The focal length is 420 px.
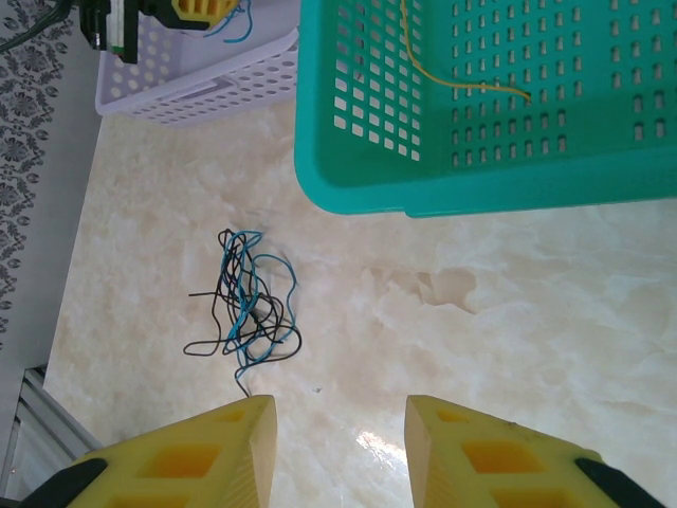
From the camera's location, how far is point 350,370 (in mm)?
303

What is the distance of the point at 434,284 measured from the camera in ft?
0.901

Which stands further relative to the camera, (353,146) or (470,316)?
(470,316)

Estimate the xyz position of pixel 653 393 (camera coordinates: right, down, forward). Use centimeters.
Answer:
(15.7, 6.7, 20.6)

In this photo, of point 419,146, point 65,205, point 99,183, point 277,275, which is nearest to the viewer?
point 419,146

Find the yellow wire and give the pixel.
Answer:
[465, 85]

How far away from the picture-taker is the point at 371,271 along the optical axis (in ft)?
0.991

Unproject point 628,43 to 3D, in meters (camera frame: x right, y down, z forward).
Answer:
(0.157, -0.116, 0.223)

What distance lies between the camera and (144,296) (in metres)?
0.455

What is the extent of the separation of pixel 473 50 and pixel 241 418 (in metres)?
0.275

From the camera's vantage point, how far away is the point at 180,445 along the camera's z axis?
0.072 metres

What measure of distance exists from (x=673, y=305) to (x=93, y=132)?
0.694m

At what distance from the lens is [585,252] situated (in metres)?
0.229

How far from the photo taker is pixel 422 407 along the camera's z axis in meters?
0.082

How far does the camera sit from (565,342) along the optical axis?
230mm

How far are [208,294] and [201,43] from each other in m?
0.267

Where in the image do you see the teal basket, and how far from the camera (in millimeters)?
(360,159), 228 millimeters

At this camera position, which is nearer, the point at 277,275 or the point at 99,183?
the point at 277,275
